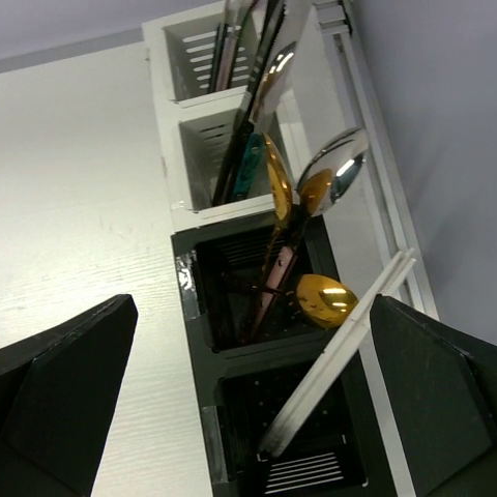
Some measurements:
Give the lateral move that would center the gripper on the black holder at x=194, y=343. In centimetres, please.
3.7 centimetres left
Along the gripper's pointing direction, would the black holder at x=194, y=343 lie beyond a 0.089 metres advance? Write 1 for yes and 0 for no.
0
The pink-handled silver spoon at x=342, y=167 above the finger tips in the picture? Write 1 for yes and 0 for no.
1
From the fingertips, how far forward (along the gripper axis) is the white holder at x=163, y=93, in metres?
0.215 metres
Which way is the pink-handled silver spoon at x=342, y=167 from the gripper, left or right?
right
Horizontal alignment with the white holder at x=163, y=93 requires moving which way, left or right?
left
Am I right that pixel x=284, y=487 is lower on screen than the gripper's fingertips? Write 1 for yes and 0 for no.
1
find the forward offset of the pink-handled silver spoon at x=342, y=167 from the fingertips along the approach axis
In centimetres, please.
11.5 centimetres
